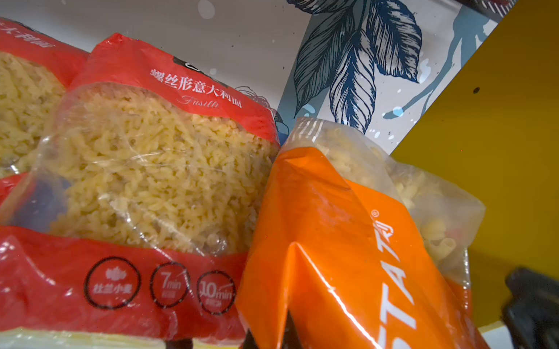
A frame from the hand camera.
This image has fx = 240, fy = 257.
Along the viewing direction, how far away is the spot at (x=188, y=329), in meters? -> Close to 0.119 m.
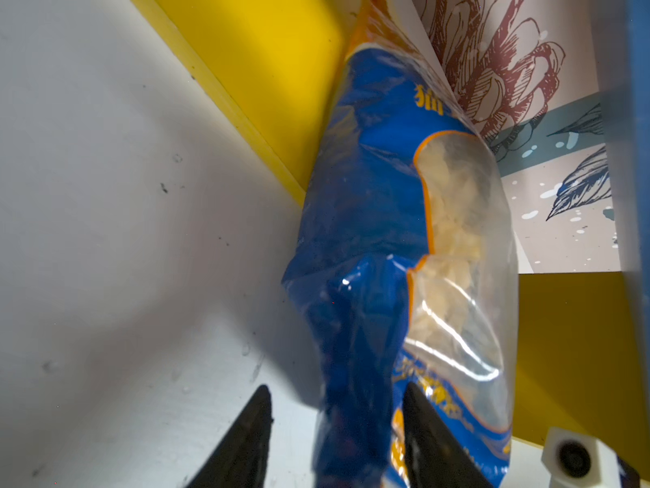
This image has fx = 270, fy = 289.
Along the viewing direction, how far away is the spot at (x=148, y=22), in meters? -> Close to 0.112 m.
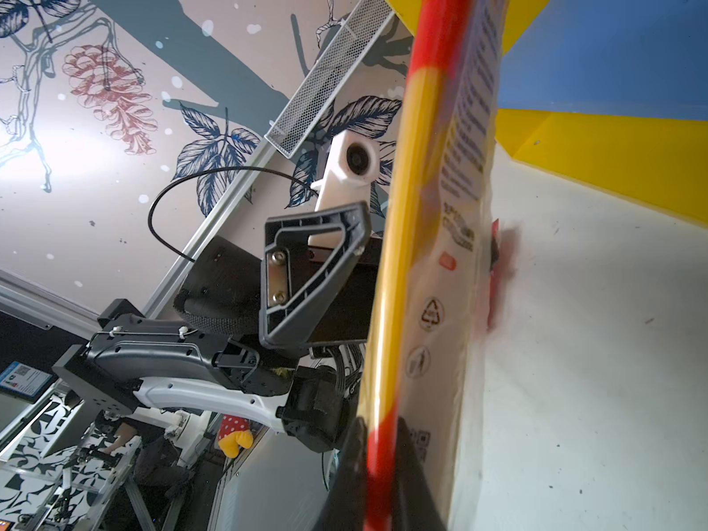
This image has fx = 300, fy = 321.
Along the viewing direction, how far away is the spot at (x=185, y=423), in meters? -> Close to 1.238 m.
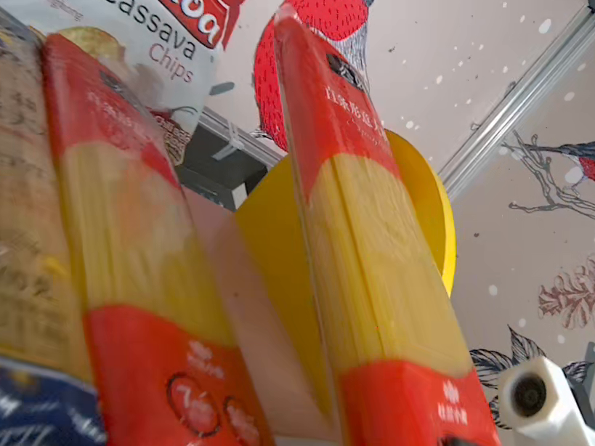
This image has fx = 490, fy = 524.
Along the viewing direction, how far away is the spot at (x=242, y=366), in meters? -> Close to 0.203 m.
